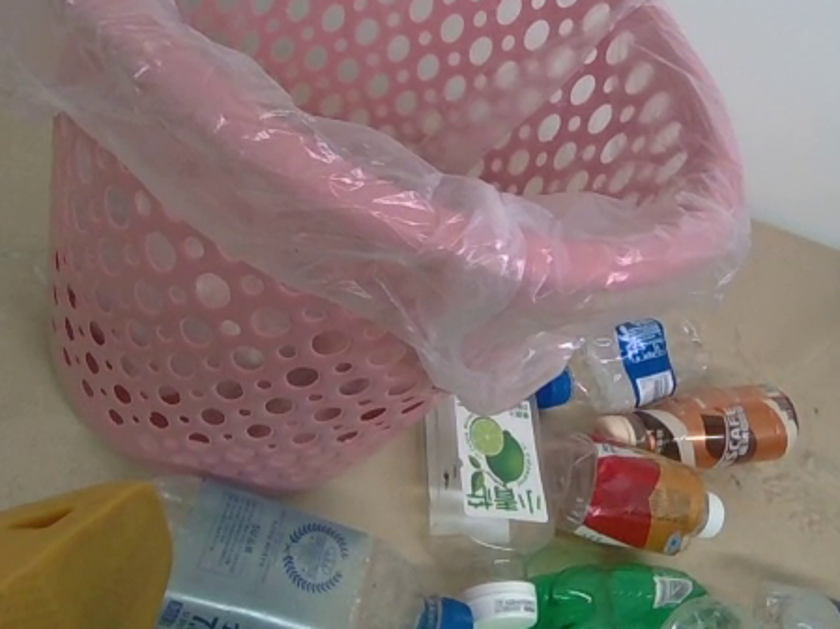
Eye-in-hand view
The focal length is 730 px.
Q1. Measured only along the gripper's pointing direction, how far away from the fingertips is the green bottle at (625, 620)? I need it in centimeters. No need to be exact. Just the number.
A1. 19

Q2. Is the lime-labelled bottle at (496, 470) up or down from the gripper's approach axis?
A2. down

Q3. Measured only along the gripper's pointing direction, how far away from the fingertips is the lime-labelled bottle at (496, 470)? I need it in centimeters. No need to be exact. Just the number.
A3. 24

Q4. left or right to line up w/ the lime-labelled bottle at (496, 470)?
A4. left

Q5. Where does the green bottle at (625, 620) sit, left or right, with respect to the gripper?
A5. right

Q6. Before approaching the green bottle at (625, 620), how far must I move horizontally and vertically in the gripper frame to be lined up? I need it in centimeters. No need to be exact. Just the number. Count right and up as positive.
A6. 6, -28

